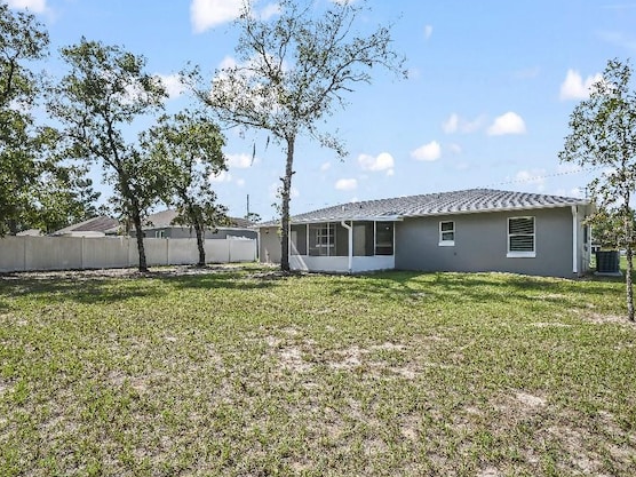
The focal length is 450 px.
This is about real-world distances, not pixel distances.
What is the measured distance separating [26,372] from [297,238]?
705 inches

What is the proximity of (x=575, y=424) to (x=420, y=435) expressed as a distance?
1.41 metres

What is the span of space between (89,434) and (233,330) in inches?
159

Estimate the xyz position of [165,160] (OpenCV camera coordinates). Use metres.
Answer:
(-7.39, -3.76, 21.76)

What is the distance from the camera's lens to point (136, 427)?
3789mm

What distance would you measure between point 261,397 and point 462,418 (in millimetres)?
1905

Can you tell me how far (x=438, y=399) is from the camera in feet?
14.8

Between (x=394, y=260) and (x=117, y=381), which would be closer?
(x=117, y=381)

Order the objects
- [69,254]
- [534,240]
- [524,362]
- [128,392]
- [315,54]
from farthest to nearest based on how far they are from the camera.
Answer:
[69,254] → [315,54] → [534,240] → [524,362] → [128,392]

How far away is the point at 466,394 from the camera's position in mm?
4683

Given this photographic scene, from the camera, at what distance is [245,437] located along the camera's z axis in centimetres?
364

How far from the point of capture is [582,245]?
1751 centimetres

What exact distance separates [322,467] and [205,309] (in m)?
6.99

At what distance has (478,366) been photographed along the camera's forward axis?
18.5 ft

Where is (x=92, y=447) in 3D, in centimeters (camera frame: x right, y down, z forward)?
(-173, 160, 343)

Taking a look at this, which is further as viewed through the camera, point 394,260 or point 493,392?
point 394,260

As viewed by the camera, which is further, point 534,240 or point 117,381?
point 534,240

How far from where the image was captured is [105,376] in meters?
5.10

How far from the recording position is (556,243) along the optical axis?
1561 centimetres

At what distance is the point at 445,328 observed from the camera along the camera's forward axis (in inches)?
311

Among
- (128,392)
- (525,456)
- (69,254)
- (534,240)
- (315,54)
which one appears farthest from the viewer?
(69,254)

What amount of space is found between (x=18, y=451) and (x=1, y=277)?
17784 mm

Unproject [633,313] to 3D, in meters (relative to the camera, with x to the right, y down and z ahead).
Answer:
(5.97, 1.43, 8.77)
